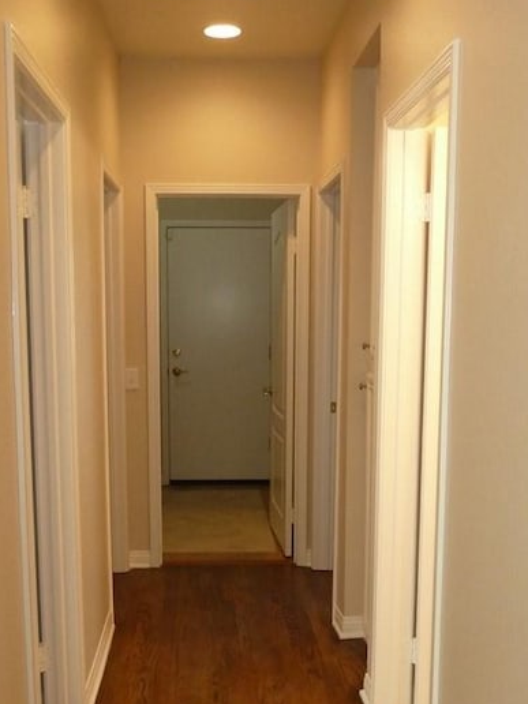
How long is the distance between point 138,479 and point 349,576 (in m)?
1.46

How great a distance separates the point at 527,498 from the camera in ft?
4.89

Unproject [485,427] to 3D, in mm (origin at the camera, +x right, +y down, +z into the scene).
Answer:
(467, 162, 1732)

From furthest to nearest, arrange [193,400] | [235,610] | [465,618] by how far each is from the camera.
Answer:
[193,400] > [235,610] > [465,618]

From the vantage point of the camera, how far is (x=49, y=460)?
8.35 ft

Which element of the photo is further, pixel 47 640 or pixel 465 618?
pixel 47 640

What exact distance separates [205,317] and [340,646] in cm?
357

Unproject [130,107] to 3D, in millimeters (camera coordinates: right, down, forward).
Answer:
(-686, -1243, 4280)

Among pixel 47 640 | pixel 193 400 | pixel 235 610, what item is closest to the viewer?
pixel 47 640

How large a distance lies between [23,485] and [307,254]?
269 centimetres

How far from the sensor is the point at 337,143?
3768 millimetres

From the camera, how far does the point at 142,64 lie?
4279mm

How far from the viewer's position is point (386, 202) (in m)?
2.68

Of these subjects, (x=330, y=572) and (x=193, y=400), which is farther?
(x=193, y=400)

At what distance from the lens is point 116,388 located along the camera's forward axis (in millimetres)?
4129

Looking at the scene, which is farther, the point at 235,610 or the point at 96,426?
the point at 235,610

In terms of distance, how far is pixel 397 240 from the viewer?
268 centimetres

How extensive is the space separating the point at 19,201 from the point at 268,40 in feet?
7.28

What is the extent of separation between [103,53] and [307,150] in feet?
3.95

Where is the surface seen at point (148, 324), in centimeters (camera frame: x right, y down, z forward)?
(-62, -15, 438)

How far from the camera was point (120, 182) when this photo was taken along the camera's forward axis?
4226 mm

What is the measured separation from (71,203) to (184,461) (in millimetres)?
4302

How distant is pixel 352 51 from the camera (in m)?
3.37
